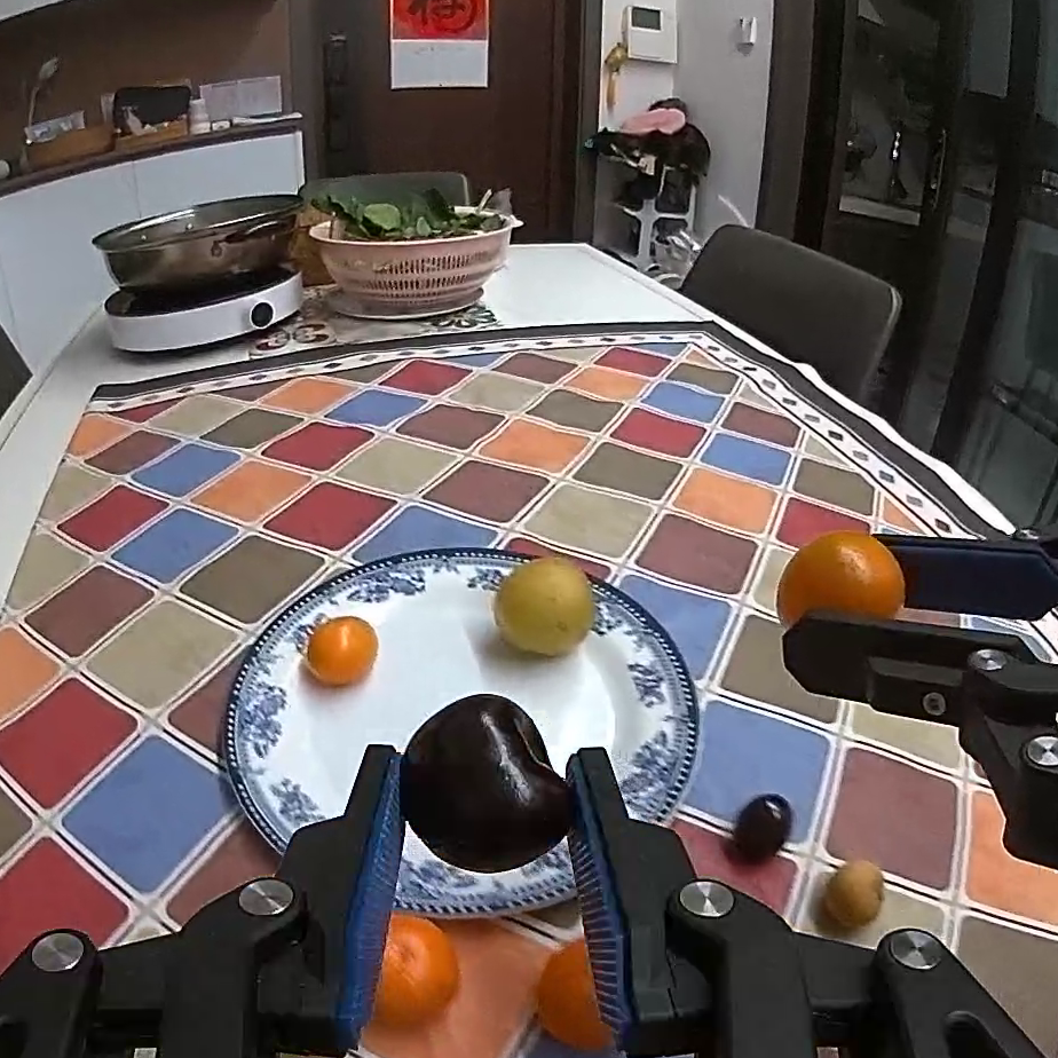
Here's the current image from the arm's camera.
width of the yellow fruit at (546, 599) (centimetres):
5
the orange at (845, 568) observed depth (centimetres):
14
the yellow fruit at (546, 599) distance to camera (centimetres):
33
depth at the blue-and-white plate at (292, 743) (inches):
12
